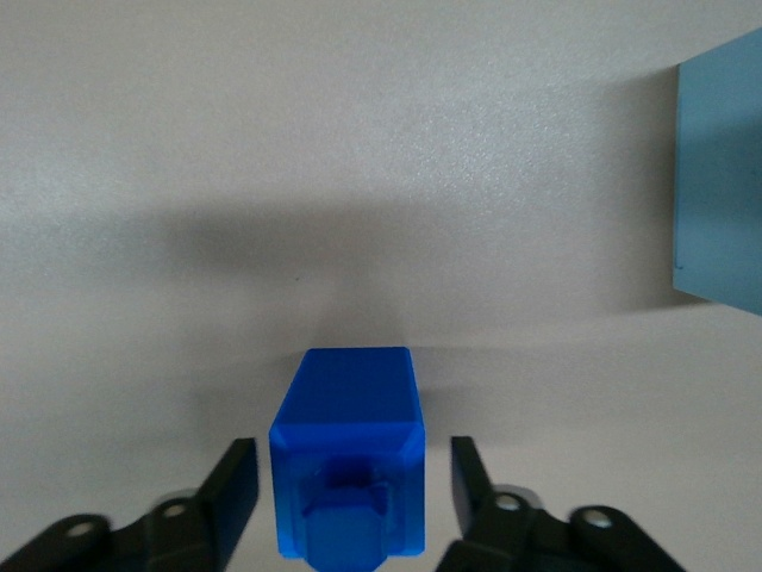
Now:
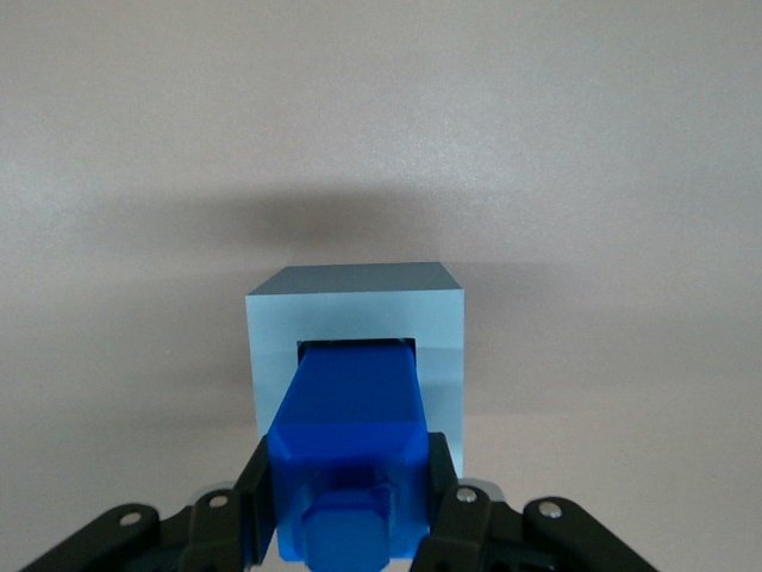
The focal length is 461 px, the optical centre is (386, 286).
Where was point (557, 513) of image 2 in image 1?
on the gripper
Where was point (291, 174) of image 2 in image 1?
out of view
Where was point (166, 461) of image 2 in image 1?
[476, 383]
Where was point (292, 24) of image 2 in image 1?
out of view
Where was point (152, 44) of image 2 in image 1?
out of view
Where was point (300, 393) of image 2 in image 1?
on the gripper
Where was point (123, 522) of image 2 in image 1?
on the gripper
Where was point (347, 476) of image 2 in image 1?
moved
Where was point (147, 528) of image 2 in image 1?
on the gripper
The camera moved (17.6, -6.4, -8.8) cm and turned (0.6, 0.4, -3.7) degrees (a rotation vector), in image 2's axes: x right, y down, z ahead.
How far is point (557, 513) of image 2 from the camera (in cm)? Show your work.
Match in image 1: it moves with the camera, so can't triangulate
Depth by eye ~ 9.6 cm
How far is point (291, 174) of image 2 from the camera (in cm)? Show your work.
Match in image 1: out of view, so can't triangulate
Depth by eye ~ 25.8 cm
